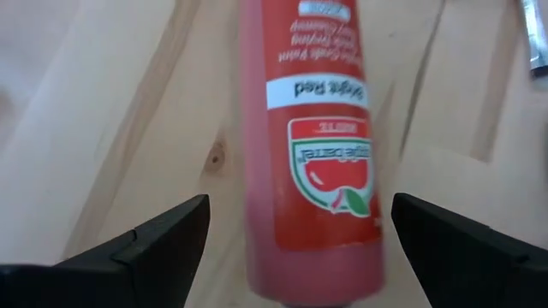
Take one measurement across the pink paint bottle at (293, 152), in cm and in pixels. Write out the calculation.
Real span ≈ 4.1 cm
Opposite edges: (245, 154), (371, 150)
Span in the image = sqrt((371 - 245)^2 + (154 - 150)^2) = 126 px
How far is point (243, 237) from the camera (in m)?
0.124
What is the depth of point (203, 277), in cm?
12.1
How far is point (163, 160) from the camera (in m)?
0.127
